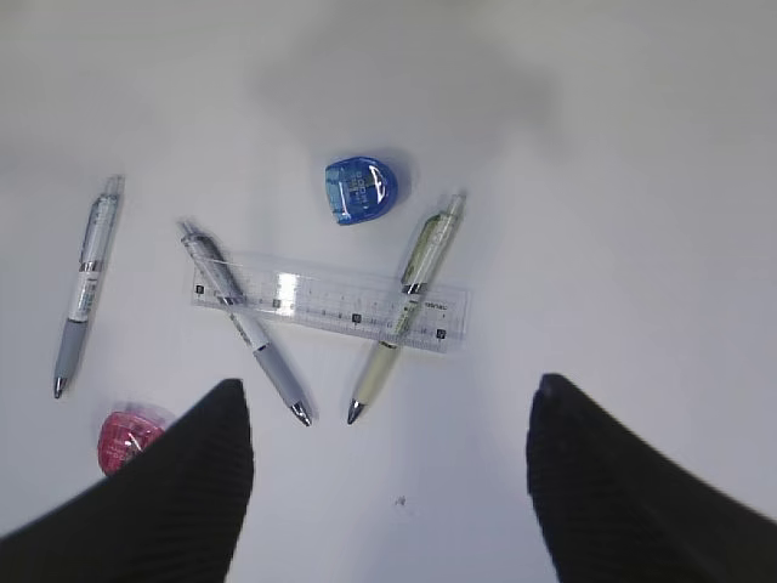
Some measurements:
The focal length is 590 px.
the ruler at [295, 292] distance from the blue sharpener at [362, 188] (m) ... 0.08
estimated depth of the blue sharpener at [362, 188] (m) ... 0.34
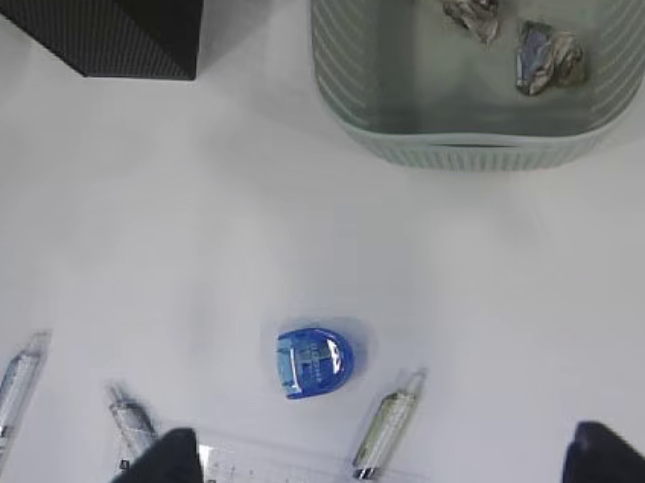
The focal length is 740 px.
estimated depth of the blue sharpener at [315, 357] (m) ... 0.40
